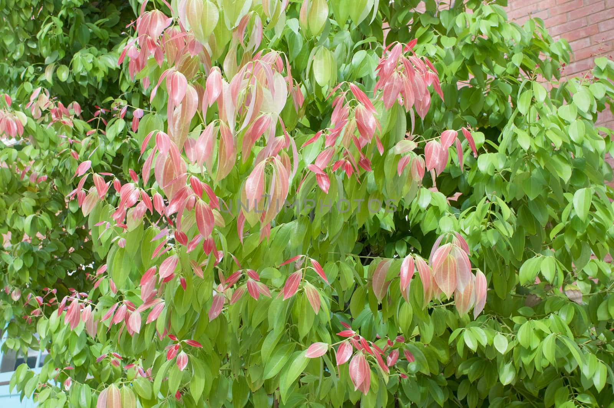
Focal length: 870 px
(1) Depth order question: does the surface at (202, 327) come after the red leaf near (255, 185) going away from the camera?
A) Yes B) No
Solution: A) Yes
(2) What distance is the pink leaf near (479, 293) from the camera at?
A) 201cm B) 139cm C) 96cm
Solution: A) 201cm
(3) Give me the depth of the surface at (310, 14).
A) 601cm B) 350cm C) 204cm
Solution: C) 204cm
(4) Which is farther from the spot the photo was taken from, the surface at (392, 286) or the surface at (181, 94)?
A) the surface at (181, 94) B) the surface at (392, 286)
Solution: B) the surface at (392, 286)
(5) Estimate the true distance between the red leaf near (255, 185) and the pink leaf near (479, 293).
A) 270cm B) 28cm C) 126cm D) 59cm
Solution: D) 59cm
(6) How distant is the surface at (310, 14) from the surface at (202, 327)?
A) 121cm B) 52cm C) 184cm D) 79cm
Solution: D) 79cm
